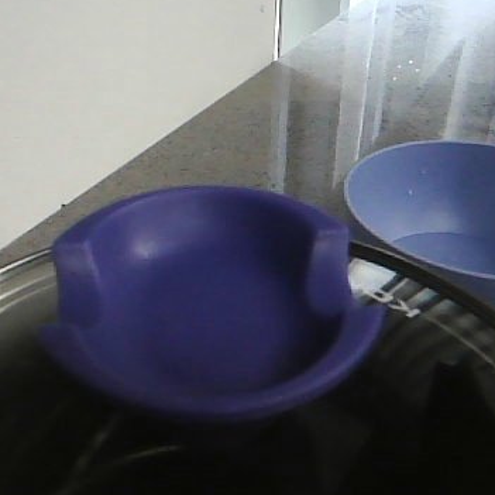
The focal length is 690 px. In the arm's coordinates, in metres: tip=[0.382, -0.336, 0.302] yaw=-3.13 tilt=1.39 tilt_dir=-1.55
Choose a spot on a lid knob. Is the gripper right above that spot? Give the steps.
Lid knob: pixel (213, 301)
Going straight down, the gripper lands at: (212, 407)
Error right in the image ~ 0.000 m
Error up in the image ~ 0.021 m
Image right, in the arm's axes = (cos(yaw), sin(yaw)) = (cos(-3.13), sin(-3.13)) = (-1.000, -0.012)
Image up, in the arm's axes = (-sin(yaw), cos(yaw)) = (0.012, -1.000)
Move = error right * image right + error up * image up = 0.000 * (-1.000, -0.012) + 0.021 * (0.012, -1.000) = (0.000, -0.021) m
New position = tip + move = (0.382, -0.336) + (0.000, -0.021) = (0.382, -0.357) m
Distance to move = sqrt(0.000**2 + (-0.021)**2) = 0.021 m
Lined up (within 0.02 m)? 0.021 >= 0.02, so no
